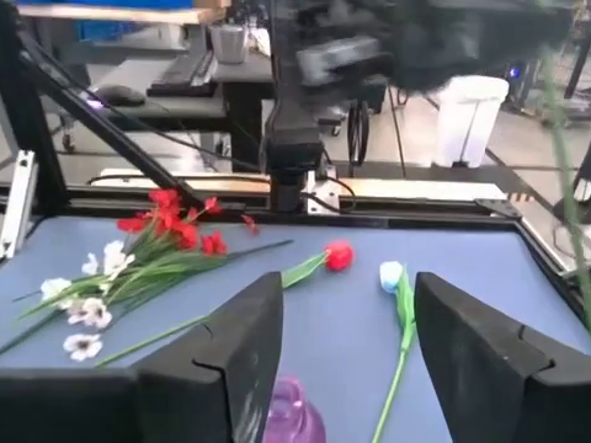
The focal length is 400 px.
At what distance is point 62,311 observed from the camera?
0.450 metres

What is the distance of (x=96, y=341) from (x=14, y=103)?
0.342 metres

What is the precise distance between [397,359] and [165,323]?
0.254 m

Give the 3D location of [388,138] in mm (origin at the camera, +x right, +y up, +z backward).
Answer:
(750, 667, -3157)

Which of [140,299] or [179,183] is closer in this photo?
[140,299]

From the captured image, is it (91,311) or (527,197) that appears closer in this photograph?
(91,311)

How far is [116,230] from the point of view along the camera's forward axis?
0.591m

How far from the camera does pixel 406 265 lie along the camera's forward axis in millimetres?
541

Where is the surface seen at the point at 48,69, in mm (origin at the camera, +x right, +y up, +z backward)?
(-316, 195, -518)

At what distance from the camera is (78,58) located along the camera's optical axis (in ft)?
9.656

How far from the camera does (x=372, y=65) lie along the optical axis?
0.214 m

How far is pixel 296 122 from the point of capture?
54.5 centimetres

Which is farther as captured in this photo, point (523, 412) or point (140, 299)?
point (140, 299)

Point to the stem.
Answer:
(565, 185)

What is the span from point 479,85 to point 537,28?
292.3 centimetres

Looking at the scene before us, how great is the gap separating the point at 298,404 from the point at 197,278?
30.8cm

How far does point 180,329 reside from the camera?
0.437m

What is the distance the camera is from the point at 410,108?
3.838 m
